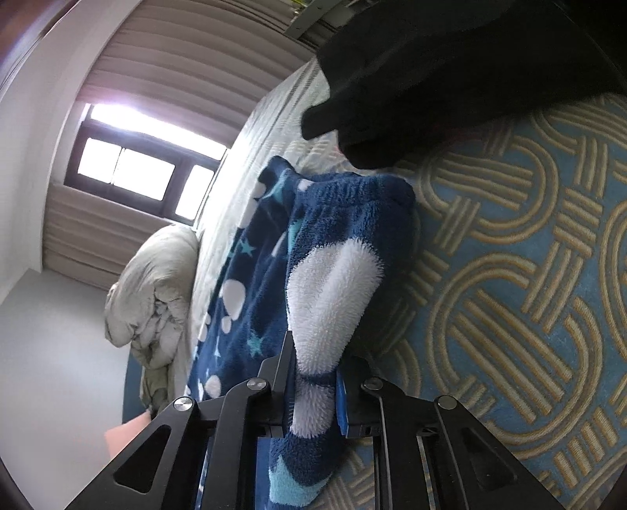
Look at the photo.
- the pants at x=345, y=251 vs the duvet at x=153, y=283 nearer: The pants
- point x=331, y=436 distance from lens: 10.3 cm
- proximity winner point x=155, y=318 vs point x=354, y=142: Point x=354, y=142
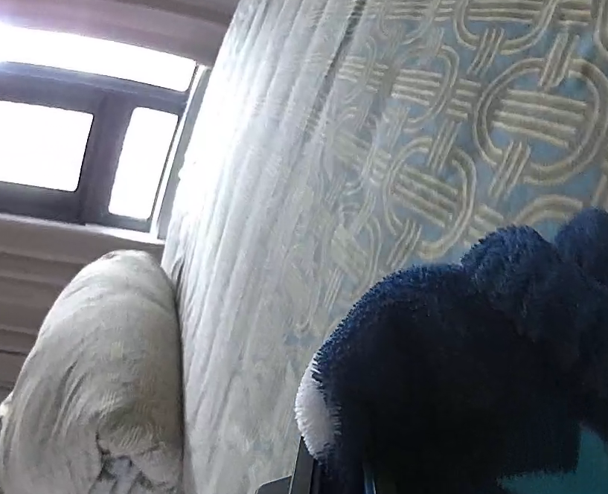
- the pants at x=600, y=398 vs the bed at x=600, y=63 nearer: The pants
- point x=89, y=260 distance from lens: 199.4 cm
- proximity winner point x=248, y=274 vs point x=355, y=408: Point x=355, y=408
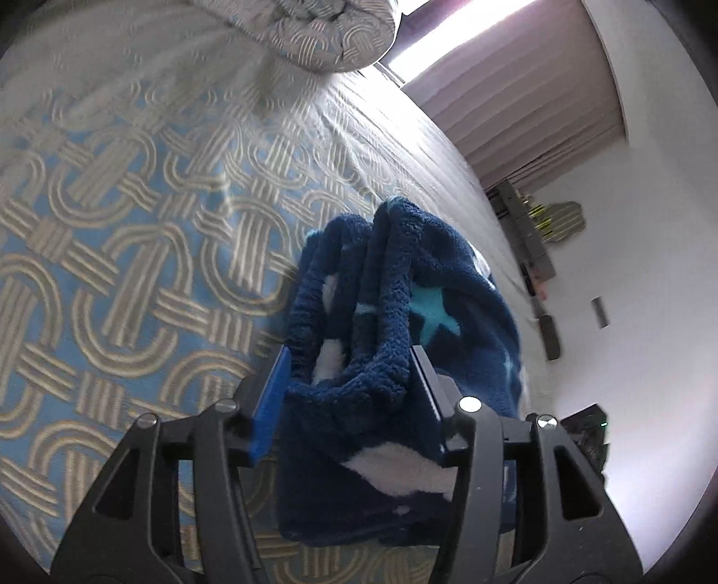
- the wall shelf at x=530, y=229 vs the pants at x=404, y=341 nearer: The pants
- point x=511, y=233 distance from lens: 244.7 cm
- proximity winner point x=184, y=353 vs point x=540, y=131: Point x=184, y=353
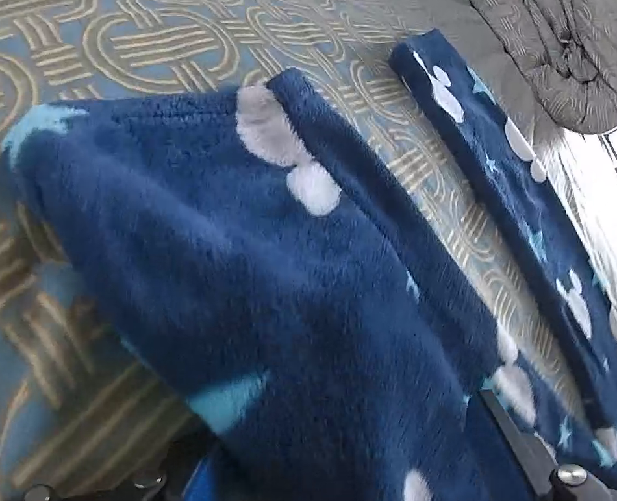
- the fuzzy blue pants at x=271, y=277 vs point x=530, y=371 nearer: The fuzzy blue pants at x=271, y=277
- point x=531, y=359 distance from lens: 26.7 cm
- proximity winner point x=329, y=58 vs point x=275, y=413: Point x=275, y=413
